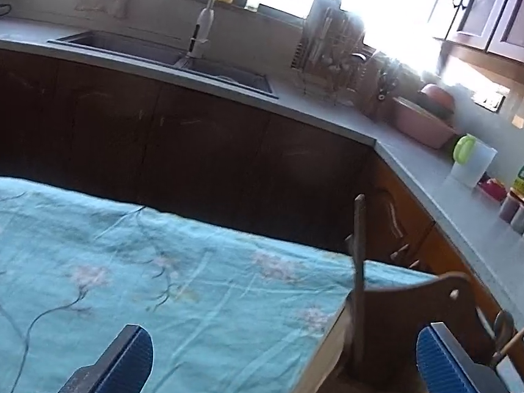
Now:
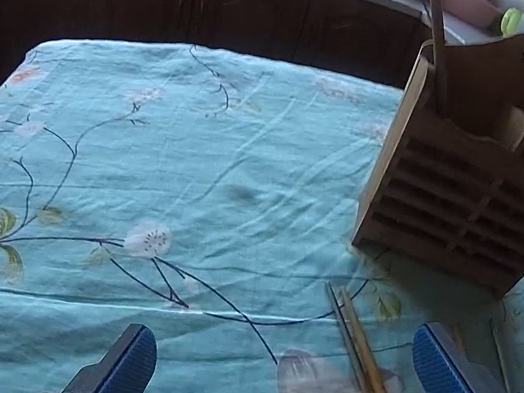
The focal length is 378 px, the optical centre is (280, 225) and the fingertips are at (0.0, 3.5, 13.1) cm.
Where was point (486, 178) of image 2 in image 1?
out of view
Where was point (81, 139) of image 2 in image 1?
[32, 327]
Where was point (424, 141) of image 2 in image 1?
out of view
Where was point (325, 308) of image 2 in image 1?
out of view
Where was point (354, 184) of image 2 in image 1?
[280, 386]
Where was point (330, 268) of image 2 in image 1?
out of view
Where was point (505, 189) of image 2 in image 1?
out of view
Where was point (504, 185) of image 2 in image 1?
out of view
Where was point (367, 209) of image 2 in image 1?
out of view
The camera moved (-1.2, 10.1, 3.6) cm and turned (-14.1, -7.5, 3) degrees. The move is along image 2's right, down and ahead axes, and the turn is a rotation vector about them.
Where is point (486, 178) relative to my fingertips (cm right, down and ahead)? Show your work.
Same point in image 1: out of view, so can't triangulate
Estimated depth ≈ 20.8 cm
Right of the camera ≈ 12.7 cm
Down from the camera ≈ -2.9 cm
From the fingertips = (right, down, depth) − fingertips = (12.7, -2.9, 20.8) − (0.0, 3.5, 13.1) = (12.7, -6.4, 7.7) cm
Is that point where the fingertips would close? no
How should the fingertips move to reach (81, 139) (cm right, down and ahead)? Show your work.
Same point in image 1: (32, 327)
Lens distortion: too large to triangulate
Estimated depth ≈ 27.9 cm
Right of the camera ≈ -16.7 cm
Down from the camera ≈ -7.2 cm
From the fingertips = (right, down, depth) − fingertips = (-16.7, -7.2, 27.9) − (0.0, 3.5, 13.1) = (-16.7, -10.7, 14.8) cm
Is that point where the fingertips would close? no
